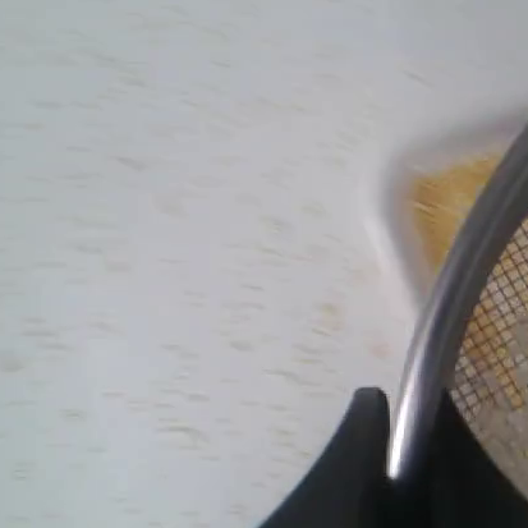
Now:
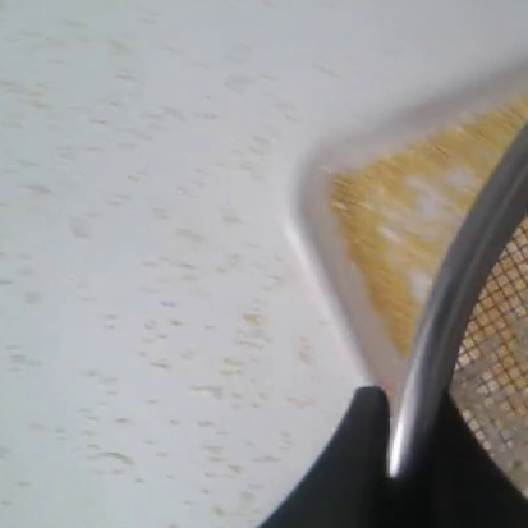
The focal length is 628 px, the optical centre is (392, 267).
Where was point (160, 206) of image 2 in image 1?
[250, 194]
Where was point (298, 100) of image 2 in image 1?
[387, 103]
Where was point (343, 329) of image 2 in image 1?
[418, 324]
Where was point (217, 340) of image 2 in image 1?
[295, 327]
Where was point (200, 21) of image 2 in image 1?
[301, 23]
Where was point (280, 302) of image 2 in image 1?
[357, 294]
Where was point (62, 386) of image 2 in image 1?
[144, 360]
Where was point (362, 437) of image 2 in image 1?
on the gripper
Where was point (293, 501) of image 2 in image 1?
on the gripper
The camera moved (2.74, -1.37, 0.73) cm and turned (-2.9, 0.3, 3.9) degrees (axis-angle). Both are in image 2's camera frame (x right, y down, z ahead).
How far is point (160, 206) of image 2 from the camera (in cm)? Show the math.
Same point in image 1: (250, 194)
Lens distortion: small
Without the rotation = (250, 194) rotated by (2.9, -0.3, -3.9) degrees = (240, 172)
Parallax in x = 240 − 160 = 80 px
Pixels from centre = 240 − 392 = -152 px
Depth = (focal length × move right − pixels from centre × move ahead) ÷ parallax = (628 × 2.74 − (-152) × 0.73) ÷ 80 = (1720.72 − (-110.96)) ÷ 80 = 1831.68 ÷ 80 = 22.9 cm
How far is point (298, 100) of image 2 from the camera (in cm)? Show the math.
Same point in image 1: (387, 103)
Lens distortion: small
Without the rotation = (387, 103) rotated by (2.9, -0.3, -3.9) degrees = (371, 69)
Parallax in x = 371 − 298 = 73 px
Pixels from centre = 371 − 392 = -21 px
Depth = (focal length × move right − pixels from centre × move ahead) ÷ parallax = (628 × 2.74 − (-21) × 0.73) ÷ 73 = (1720.72 − (-15.33)) ÷ 73 = 1736.05 ÷ 73 = 23.8 cm
